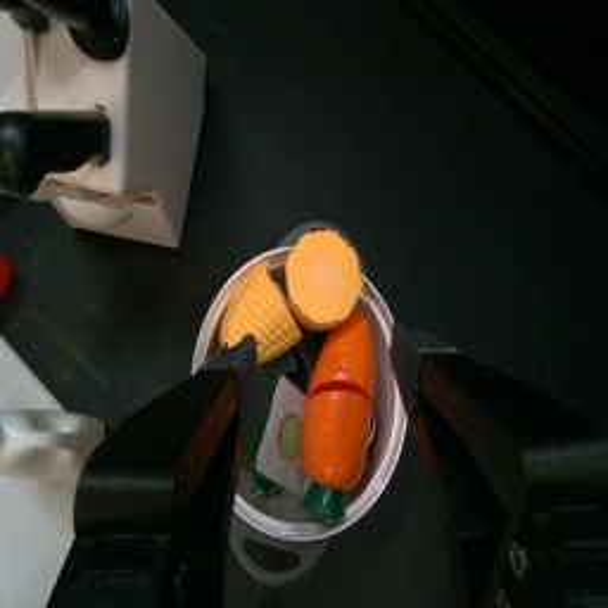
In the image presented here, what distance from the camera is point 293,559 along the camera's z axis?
0.22 meters

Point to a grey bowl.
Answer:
(395, 445)

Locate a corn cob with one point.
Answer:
(269, 307)

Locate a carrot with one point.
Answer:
[338,407]

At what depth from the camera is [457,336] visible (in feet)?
0.83
